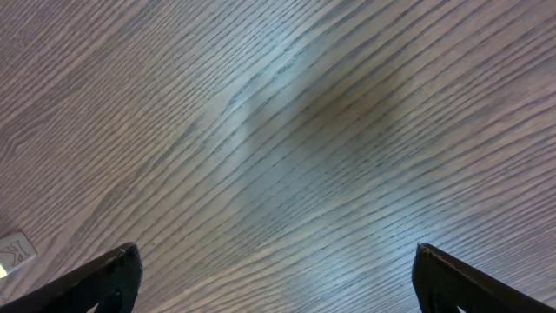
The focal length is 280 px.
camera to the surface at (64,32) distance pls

0.221 meters

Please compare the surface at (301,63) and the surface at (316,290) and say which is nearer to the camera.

the surface at (301,63)

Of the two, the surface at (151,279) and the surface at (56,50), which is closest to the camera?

the surface at (56,50)

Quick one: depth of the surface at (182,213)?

0.252 meters

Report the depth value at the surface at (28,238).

0.282 meters

